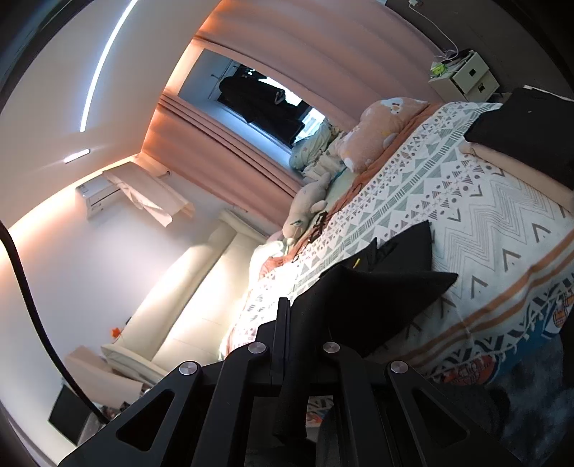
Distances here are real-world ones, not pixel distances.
distance from the spot at pixel <168, 142> to the spot at pixel <142, 255> is roughly 1.24 m
The actual distance between the spot at pixel <351, 188> and the spot at pixel <249, 258> is close to 1.14 m.
Comparing the spot at pixel <287, 151> and the spot at pixel <205, 254>, the more distant object is the spot at pixel <287, 151>.
From where the picture was taken, the spot at pixel <351, 188> is about 1.23 m away.
Comparing how far the spot at pixel <248, 58> and the spot at pixel <168, 142> are from the camera, the farther is the spot at pixel <168, 142>.
Between the spot at pixel <142, 255> and the spot at pixel <249, 258>, the more distant from the lens is the spot at pixel <249, 258>.
The vector from the spot at pixel <205, 254> to the spot at pixel <248, 58> has a length of 1.73 m.
